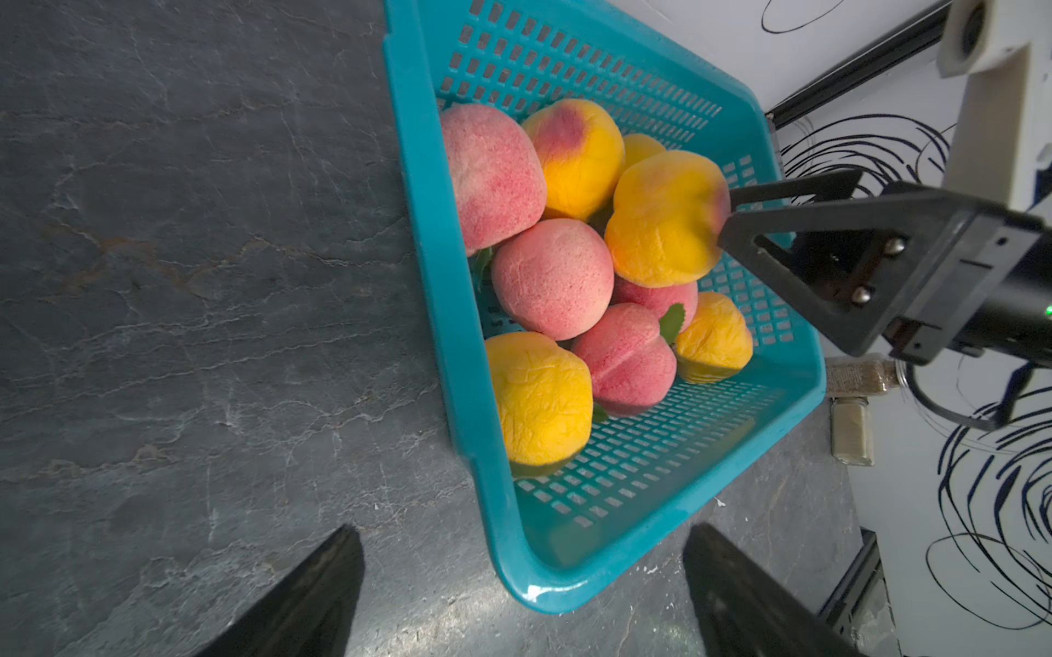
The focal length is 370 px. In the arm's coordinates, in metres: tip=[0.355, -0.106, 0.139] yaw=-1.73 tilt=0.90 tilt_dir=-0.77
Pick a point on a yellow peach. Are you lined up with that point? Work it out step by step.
Yellow peach: pixel (666, 218)
Going straight down, the gripper lands at: (380, 479)
Error right in the picture ≈ 0.117 m
Error up in the picture ≈ 0.134 m
Picture right, in the arm's axes = (cos(yaw), sin(yaw)) = (cos(-1.73), sin(-1.73)) = (-0.159, -0.987)
Picture up, in the arm's axes = (-sin(yaw), cos(yaw)) = (0.987, -0.159)
Move = error right · picture right + error up · picture up = 0.117 · (-0.159, -0.987) + 0.134 · (0.987, -0.159) = (0.114, -0.137) m
Target = tip + move = (0.355, -0.106) + (0.114, -0.137) = (0.469, -0.243) m
Distance to move = √(0.114² + (-0.137)²) = 0.178 m
Lined up (within 0.02 m)? 0.178 ≥ 0.02, so no
